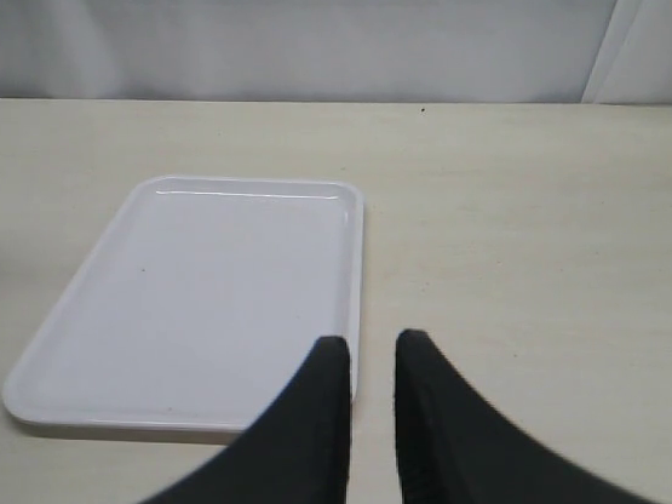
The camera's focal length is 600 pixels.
Tell me the distance from the camera to point (139, 480).
Roughly 307 mm.
Which object, point (592, 265) or point (545, 401), has more distance to the camera?
The more distant is point (592, 265).
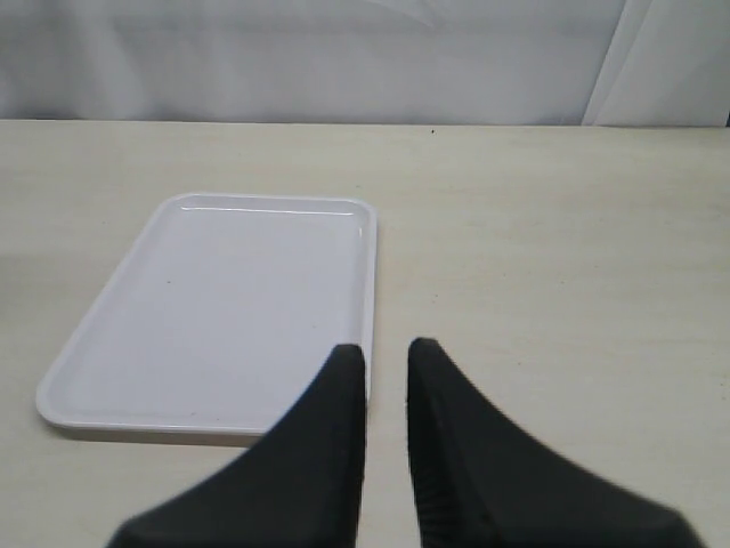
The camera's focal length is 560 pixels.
Tell me the distance from the camera to point (416, 271).
Roughly 456 mm.
Which object, point (146, 315) or point (363, 196), has more distance to the camera?
The more distant is point (363, 196).
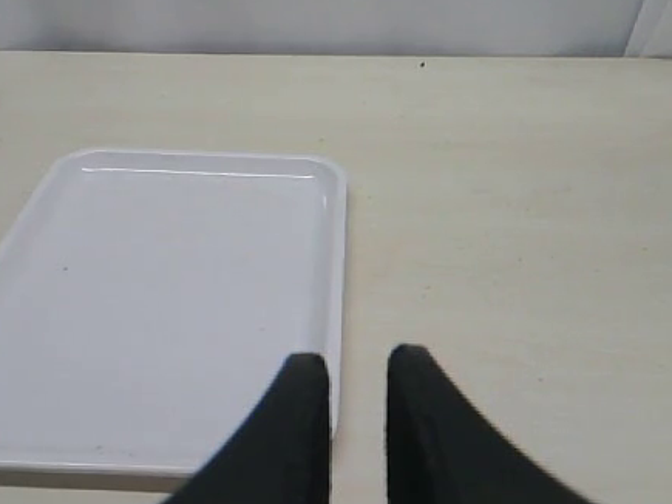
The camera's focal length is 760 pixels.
Tell me the distance from the camera to point (104, 296).
Roughly 422 mm.
Which object, point (74, 118) or point (365, 498), has more distance to the camera?
The more distant is point (74, 118).
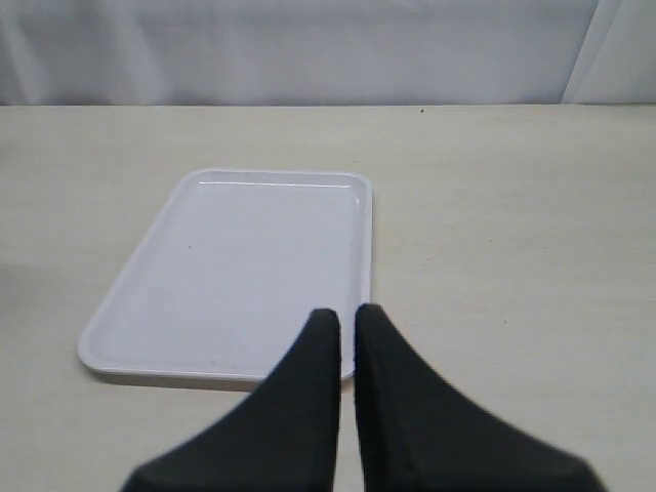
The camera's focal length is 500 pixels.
Tell me the distance from the camera to point (421, 324).
Roughly 371 mm.
Which object, point (531, 264) or point (81, 188), has more distance to the camera?
The more distant is point (81, 188).
